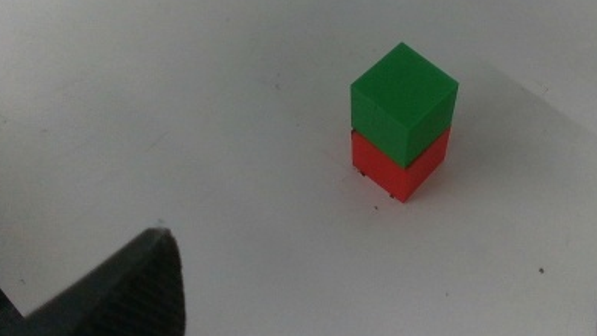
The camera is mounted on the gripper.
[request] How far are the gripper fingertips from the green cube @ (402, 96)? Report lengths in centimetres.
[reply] approx 30.8 centimetres
